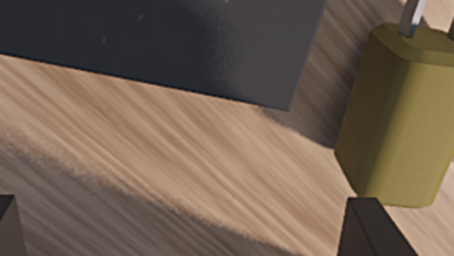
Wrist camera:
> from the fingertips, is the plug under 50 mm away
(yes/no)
No
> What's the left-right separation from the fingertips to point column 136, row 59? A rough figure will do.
Left 9 mm
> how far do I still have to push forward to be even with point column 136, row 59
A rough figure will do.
12 mm
